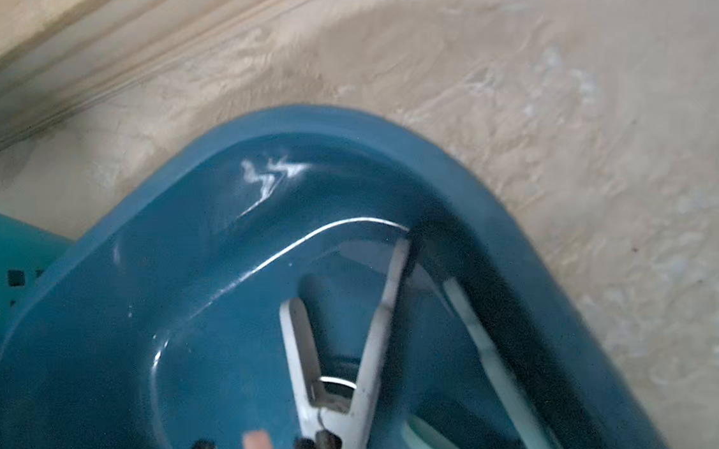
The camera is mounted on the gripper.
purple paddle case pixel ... not in the image
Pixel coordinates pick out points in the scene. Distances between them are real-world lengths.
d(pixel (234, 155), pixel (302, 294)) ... 6 centimeters
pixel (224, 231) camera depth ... 14 centimeters
